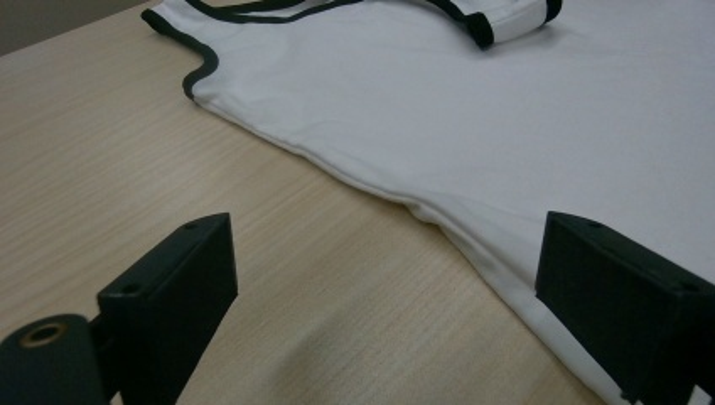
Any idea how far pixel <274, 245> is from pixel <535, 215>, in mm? 103 mm
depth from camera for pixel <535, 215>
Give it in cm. 14.0 cm
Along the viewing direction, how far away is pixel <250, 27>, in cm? 30.0 cm
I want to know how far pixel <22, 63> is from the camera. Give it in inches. 12.8 in
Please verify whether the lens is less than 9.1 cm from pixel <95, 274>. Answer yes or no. no
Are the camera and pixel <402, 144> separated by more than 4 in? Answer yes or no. yes
